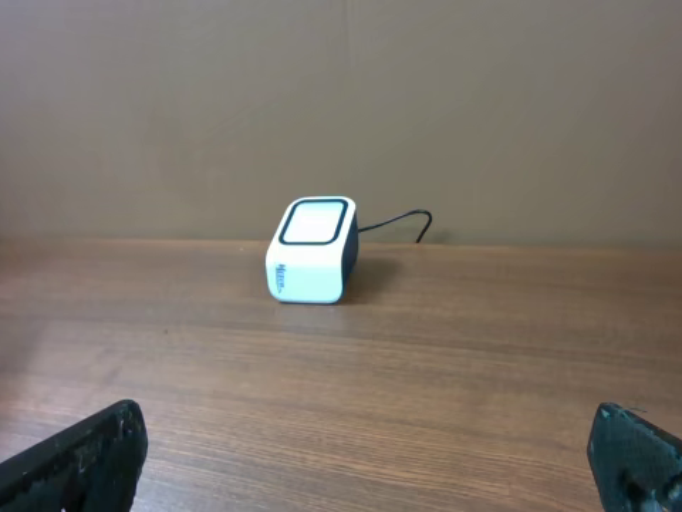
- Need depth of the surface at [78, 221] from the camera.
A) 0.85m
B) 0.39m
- A
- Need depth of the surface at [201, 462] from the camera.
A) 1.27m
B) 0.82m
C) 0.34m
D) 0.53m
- C
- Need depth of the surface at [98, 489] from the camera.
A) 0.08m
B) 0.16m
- A
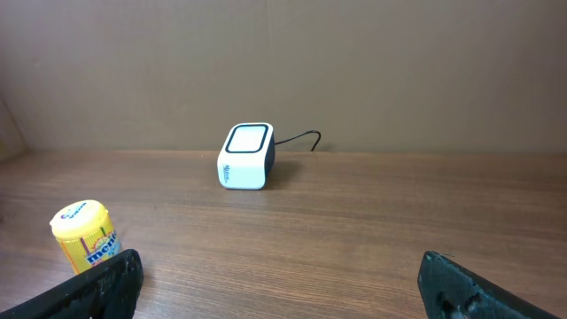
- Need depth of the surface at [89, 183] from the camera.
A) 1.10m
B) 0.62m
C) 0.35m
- B
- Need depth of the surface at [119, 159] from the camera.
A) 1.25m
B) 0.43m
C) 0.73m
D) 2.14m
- C
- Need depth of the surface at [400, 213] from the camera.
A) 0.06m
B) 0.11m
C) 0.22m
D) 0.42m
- D
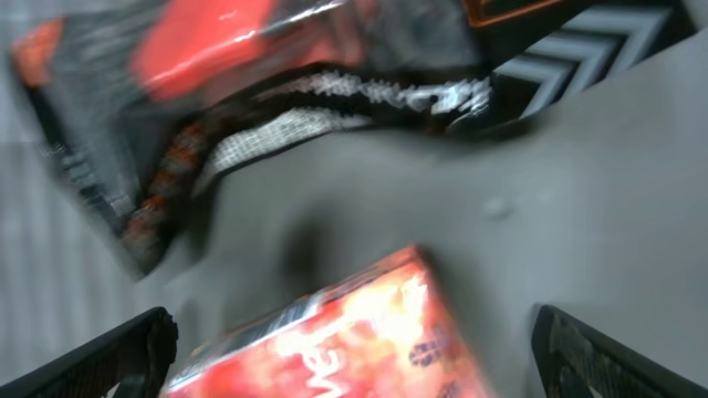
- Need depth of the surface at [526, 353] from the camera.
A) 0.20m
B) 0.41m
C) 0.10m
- C
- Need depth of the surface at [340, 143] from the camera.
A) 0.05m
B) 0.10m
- B
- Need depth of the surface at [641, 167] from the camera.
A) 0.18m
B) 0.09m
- B
